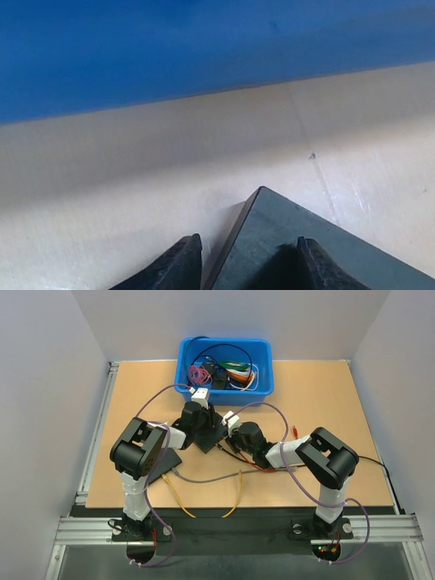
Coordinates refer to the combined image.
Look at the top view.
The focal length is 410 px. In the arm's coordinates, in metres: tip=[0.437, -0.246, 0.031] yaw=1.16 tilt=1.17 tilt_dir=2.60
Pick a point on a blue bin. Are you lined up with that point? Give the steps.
Blue bin: at (191, 28)
Going straight down, the gripper lands at: (250, 246)
Error right in the picture ≈ -0.028 m
Error up in the picture ≈ 0.050 m
Picture right, in the arm's axes = (cos(yaw), sin(yaw)) = (cos(1.16), sin(1.16)) = (0.399, 0.917)
Picture up, in the arm's axes = (-sin(yaw), cos(yaw)) = (-0.917, 0.399)
Move = error right × picture right + error up × picture up = -0.028 × (0.399, 0.917) + 0.050 × (-0.917, 0.399) = (-0.057, -0.006) m
New position = tip + move = (0.437, -0.246) + (-0.057, -0.006) = (0.380, -0.252) m
Distance to move = √((-0.057)² + (-0.006)²) = 0.057 m
Lined up (within 0.02 m)? 0.057 ≥ 0.02, so no
